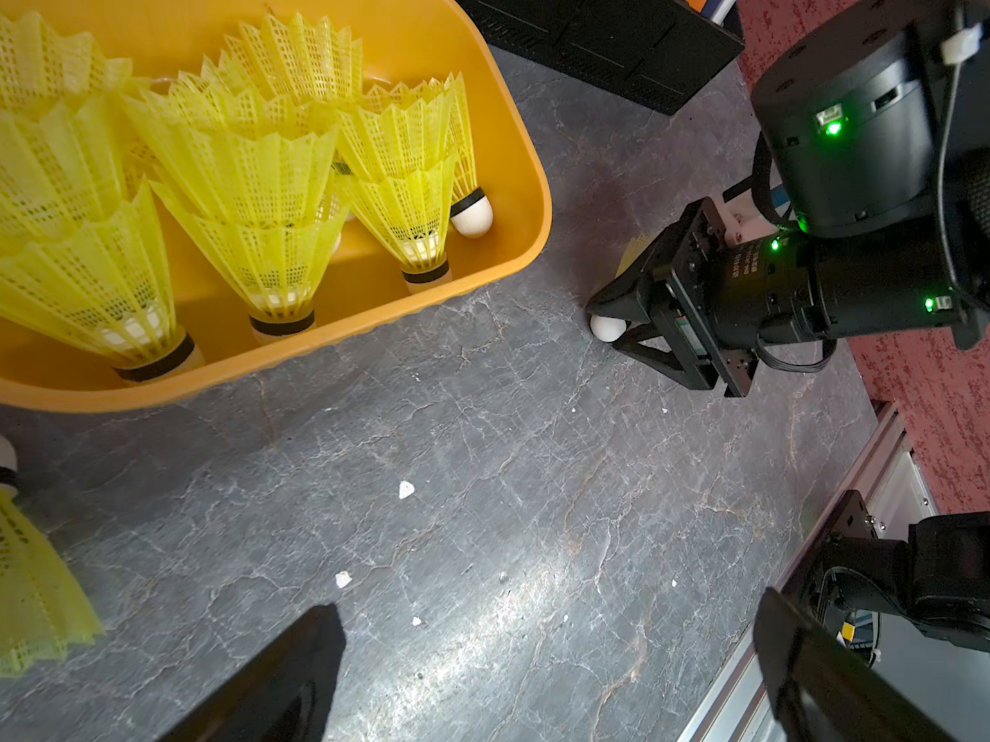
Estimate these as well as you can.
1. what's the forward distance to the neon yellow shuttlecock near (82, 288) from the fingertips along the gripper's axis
I'd say 6.8 centimeters.
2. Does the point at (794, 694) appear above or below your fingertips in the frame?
The point at (794, 694) appears below the fingertips in the frame.
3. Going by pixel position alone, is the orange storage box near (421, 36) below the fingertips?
No.
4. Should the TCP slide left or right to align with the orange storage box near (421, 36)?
I'd say left.
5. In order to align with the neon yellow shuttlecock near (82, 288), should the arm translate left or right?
left
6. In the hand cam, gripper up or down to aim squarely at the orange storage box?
Up in the wrist-cam view.
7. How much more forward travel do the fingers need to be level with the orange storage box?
About 24.2 centimeters.
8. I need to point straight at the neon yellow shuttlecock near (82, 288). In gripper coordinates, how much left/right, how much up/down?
Move 14.4 centimeters left and 5.1 centimeters up.
